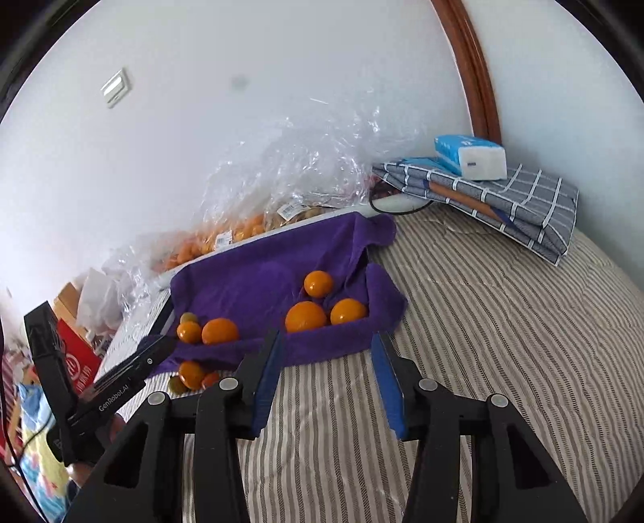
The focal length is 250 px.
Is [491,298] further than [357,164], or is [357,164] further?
[357,164]

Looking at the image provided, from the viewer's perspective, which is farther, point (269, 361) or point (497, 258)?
point (497, 258)

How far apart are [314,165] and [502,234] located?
0.334m

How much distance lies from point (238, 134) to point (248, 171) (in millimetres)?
88

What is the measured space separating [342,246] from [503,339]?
0.230 m

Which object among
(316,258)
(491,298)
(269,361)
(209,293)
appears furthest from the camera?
(209,293)

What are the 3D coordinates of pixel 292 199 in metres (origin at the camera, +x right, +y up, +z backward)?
(-0.064, 0.137, -0.444)

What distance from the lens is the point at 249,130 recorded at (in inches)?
17.55

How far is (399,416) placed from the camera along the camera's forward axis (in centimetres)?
6.7

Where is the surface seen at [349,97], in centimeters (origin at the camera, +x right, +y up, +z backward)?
(4.7, 36.7, -42.3)

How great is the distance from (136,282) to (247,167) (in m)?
0.347

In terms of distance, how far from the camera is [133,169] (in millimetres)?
446

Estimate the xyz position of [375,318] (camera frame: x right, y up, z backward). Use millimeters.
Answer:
(41, -38, -204)

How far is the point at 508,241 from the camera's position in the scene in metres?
0.257

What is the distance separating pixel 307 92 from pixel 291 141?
0.118 m

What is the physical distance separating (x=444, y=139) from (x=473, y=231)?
0.214 m

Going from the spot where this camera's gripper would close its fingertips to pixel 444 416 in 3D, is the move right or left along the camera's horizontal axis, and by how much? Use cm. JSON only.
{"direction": "right", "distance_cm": 3.4}

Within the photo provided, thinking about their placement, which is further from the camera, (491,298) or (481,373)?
(491,298)

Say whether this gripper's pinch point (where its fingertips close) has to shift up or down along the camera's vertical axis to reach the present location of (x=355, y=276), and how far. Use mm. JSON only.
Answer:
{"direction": "up", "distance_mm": 33}

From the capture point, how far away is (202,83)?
1.196ft

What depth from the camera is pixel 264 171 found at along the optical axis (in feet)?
1.542

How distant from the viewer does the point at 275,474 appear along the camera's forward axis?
0.147 m

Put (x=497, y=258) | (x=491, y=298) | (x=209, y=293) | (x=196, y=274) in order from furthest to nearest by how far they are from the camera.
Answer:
(x=196, y=274), (x=209, y=293), (x=497, y=258), (x=491, y=298)

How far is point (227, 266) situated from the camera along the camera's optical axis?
403 millimetres

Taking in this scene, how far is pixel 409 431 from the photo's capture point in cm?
6.2

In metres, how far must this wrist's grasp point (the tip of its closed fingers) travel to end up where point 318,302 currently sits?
0.146

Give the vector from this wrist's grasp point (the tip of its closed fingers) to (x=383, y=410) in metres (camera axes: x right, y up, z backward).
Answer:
(0.043, -0.071, -0.041)
